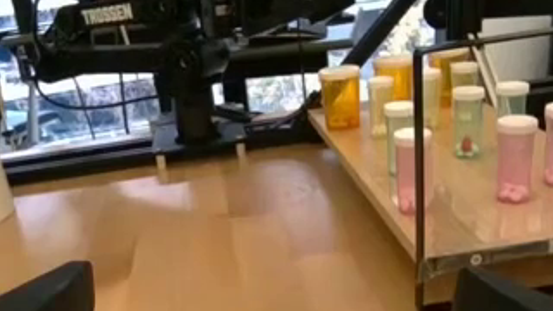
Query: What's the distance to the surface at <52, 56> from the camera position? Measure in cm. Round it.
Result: 79 cm, roughly.
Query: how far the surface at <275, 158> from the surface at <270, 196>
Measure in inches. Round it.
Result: Estimated: 5 in.
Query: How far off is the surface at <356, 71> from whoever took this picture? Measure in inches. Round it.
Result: That's 25 in.
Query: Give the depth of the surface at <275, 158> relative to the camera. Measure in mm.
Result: Depth: 725 mm.
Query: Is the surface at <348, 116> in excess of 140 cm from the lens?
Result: no
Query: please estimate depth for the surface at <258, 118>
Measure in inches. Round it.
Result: 33 in or so.
